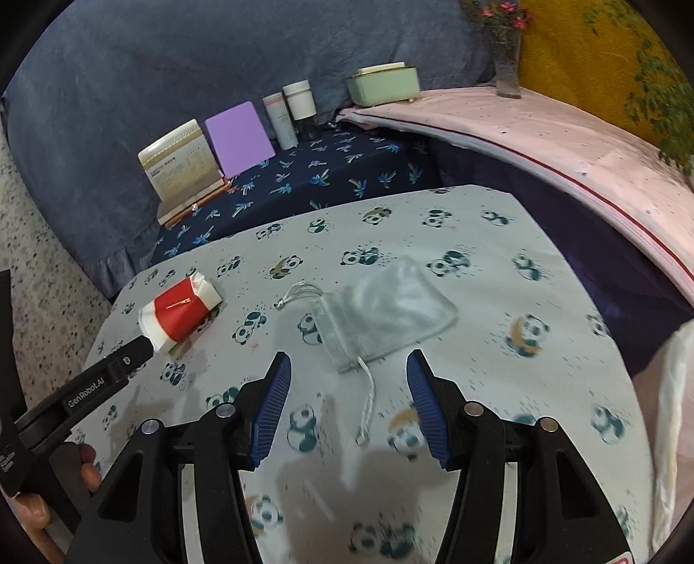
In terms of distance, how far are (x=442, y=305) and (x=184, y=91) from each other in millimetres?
865

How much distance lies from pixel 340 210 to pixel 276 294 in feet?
0.46

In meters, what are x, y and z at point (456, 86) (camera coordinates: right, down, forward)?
(0.417, -0.793, 0.750)

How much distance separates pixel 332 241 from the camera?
281mm

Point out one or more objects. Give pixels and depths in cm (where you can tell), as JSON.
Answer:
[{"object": "trash bin", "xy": [670, 391]}, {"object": "grey drawstring pouch", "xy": [386, 315], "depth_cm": 19.6}, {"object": "paper cup", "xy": [180, 313], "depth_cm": 21.9}]

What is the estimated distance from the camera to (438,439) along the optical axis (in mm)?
72

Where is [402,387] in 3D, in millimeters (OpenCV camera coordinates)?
(34, 61, 160)

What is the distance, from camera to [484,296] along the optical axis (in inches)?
7.46

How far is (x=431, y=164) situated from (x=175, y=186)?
28.67 inches

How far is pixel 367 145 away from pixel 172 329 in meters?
0.59

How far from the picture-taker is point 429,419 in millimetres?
83

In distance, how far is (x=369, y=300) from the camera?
0.688 feet

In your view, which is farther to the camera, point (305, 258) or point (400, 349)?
point (305, 258)

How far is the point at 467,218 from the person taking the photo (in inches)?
10.22

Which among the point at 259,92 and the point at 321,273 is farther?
the point at 259,92

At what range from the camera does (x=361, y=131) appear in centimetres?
70.1

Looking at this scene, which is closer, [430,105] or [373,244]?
[373,244]

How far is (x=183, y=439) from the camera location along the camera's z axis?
6.4cm
